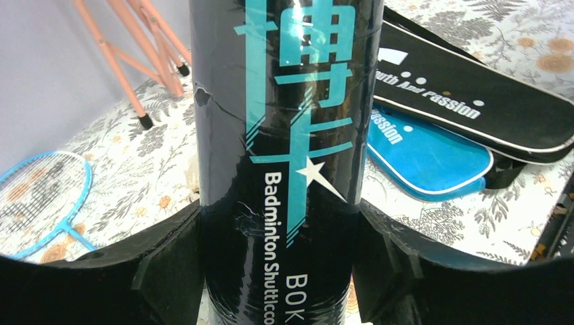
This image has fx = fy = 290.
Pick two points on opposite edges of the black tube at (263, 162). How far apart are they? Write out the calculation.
Actual span ≈ 5.4 cm
Edges: (200, 162), (363, 162)
Span in the image = 363 - 200 = 163 px
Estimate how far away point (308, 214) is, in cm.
9.0
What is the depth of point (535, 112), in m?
0.314
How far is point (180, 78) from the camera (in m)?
0.599
